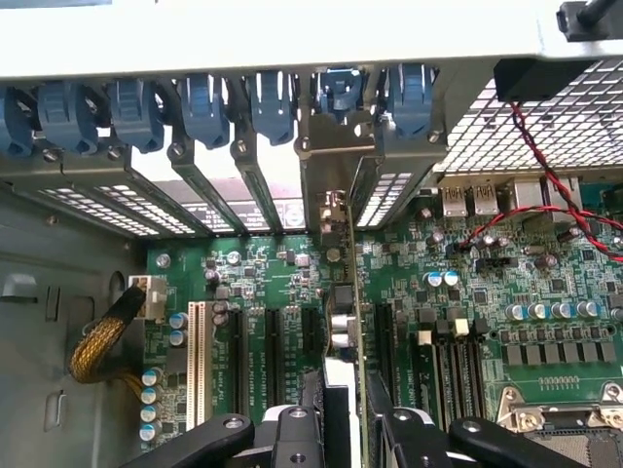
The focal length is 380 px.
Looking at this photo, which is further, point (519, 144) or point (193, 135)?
point (519, 144)

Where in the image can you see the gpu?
(348, 292)

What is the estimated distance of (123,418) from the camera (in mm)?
201

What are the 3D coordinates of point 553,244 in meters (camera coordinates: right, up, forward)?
(0.143, -0.003, 0.224)

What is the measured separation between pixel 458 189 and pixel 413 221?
0.031 meters

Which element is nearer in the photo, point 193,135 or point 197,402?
point 193,135

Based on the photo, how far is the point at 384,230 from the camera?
22.6 centimetres

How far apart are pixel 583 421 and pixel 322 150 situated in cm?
20.8

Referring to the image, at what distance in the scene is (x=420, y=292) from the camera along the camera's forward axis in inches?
8.63

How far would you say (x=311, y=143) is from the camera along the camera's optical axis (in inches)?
4.69

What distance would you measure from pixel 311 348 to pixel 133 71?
166 mm

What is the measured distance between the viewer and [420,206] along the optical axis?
0.735ft

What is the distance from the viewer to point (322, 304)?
21.8cm

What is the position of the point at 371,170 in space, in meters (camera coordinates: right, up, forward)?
(0.021, 0.023, 0.132)

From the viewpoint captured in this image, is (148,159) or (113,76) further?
(148,159)

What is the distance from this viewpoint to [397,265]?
223 millimetres

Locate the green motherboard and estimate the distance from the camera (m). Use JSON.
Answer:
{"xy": [467, 292], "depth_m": 0.219}

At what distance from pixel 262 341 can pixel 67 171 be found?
5.23 inches

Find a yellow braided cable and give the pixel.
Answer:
[97,341]

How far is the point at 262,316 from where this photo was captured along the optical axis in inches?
8.57

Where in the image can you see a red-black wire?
[552,175]
